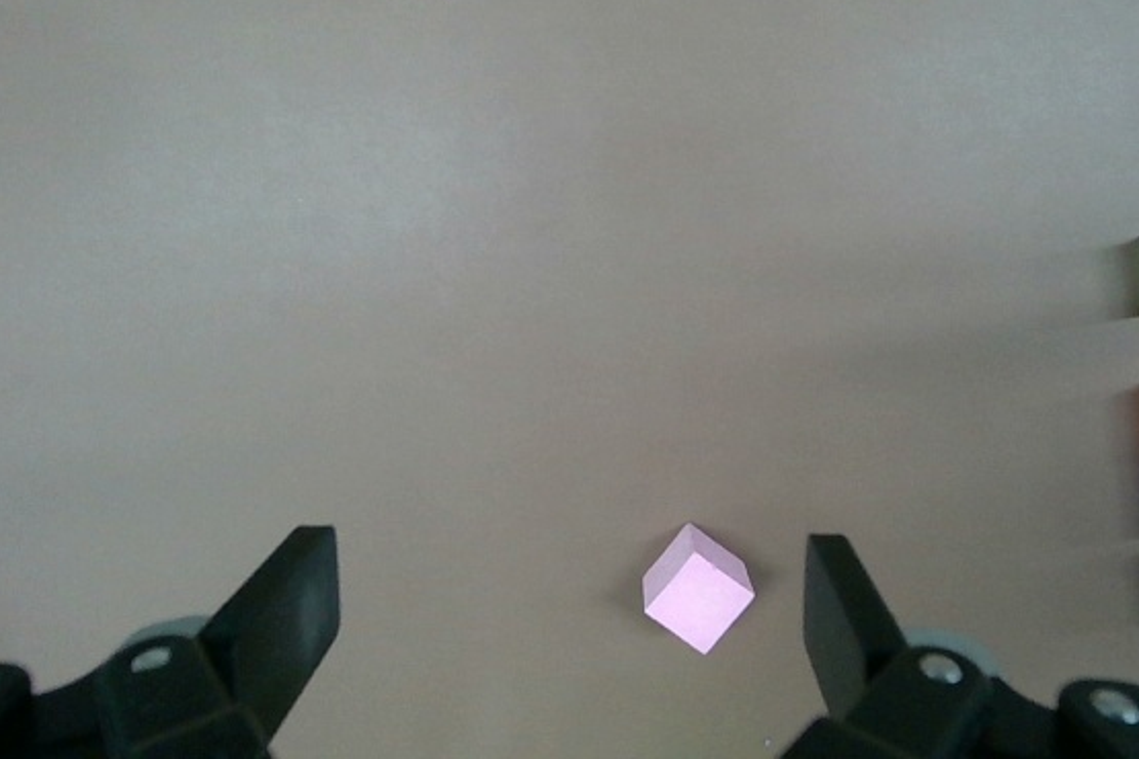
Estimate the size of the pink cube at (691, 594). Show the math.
True span ~ 7.7 cm
Opposite edges: (667, 627), (727, 549)
Span in pixels = sqrt((727 - 667)**2 + (627 - 549)**2) = 98 px
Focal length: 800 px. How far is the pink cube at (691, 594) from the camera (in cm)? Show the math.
Depth = focal length * true span / span in pixels = 800 * 7.7 / 98 = 62.9 cm
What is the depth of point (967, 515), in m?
0.666
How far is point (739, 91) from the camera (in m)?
0.639
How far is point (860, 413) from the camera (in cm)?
66.0
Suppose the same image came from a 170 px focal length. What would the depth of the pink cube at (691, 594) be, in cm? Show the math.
Depth = focal length * true span / span in pixels = 170 * 7.7 / 98 = 13.4 cm
